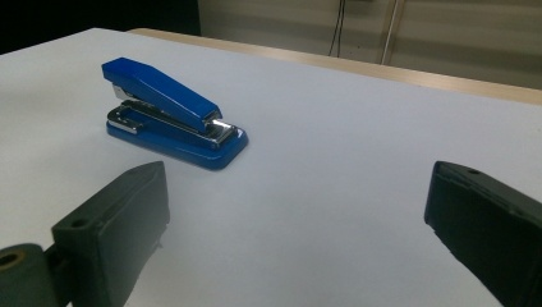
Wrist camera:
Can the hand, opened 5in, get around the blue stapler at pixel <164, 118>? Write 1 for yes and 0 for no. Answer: 1
